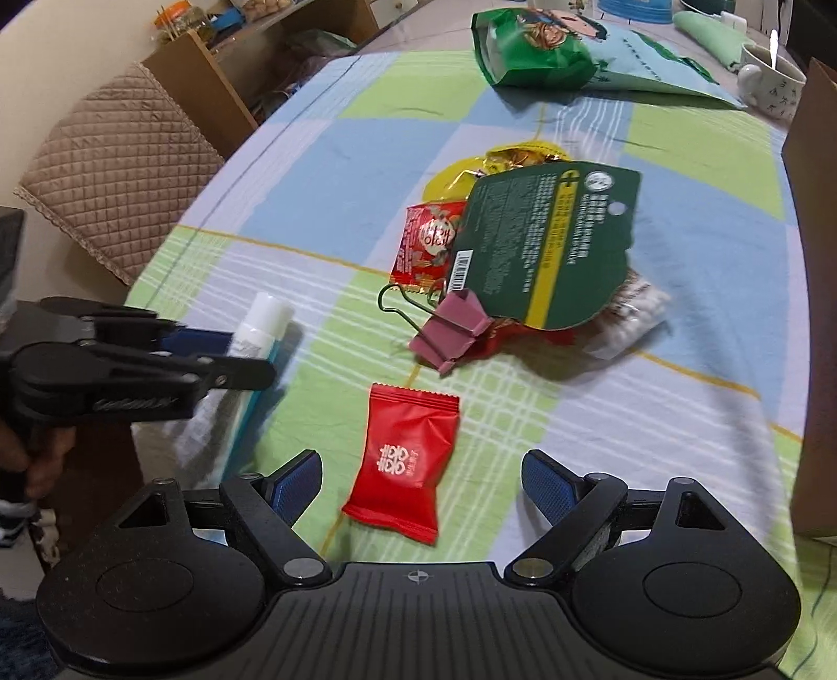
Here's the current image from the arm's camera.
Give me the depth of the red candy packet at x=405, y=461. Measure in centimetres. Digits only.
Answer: 17.9
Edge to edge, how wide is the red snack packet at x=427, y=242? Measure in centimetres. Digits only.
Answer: 3.2
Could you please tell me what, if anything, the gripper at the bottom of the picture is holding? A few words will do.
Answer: Nothing, it is empty
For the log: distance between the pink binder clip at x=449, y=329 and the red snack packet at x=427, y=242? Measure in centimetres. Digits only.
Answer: 6.5
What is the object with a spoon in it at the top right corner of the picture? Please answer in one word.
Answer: Cup
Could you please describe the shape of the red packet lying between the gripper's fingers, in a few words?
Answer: Roughly rectangular
